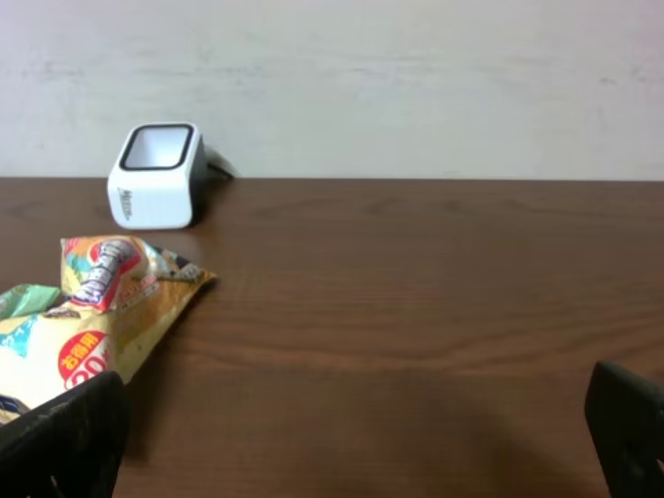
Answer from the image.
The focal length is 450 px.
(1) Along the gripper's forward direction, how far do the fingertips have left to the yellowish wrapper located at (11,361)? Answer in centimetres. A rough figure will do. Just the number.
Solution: 11
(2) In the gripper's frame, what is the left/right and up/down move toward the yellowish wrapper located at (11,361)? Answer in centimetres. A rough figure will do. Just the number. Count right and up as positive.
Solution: (-17, -8)
